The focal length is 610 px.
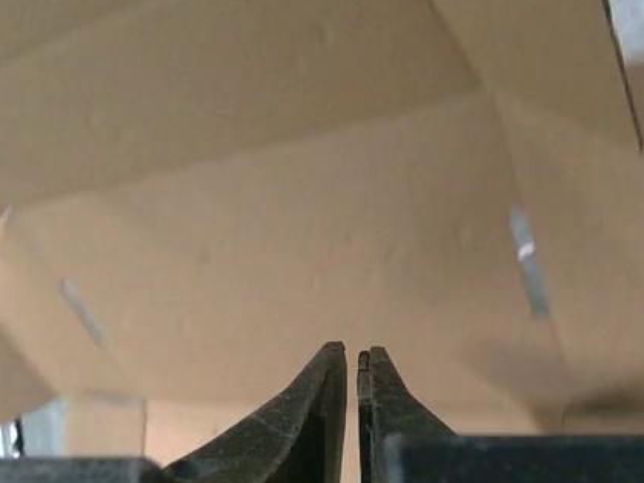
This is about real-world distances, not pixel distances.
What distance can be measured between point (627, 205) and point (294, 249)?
0.091m

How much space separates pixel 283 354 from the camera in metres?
0.197

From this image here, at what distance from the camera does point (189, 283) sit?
201 millimetres

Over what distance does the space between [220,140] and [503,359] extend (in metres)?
0.097

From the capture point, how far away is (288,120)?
157 mm

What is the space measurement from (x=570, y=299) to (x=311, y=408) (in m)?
0.080

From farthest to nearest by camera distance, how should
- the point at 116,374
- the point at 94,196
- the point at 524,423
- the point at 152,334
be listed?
the point at 116,374 → the point at 152,334 → the point at 94,196 → the point at 524,423

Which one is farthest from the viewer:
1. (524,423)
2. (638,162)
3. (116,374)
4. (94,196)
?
(116,374)

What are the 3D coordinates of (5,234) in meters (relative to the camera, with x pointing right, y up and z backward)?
(-0.113, 0.002, -0.228)

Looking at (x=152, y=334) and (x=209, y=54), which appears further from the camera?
(x=152, y=334)

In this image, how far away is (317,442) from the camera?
0.111 metres

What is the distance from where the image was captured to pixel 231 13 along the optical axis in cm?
13.3

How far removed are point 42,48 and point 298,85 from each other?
0.193 feet

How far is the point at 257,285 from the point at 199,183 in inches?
1.39

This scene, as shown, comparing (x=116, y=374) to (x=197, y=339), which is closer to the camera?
(x=197, y=339)

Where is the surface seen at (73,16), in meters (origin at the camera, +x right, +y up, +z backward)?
(-0.053, 0.048, -0.139)

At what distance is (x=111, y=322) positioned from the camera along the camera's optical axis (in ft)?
0.752

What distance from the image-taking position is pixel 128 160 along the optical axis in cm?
17.9

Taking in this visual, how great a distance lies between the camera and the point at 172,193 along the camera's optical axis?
0.186 metres

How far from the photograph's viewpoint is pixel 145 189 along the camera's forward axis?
189mm

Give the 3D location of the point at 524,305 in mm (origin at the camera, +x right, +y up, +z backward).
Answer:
(54, -17, -157)

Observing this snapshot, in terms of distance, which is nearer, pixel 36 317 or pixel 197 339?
pixel 197 339

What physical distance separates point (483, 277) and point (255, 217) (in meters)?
0.068
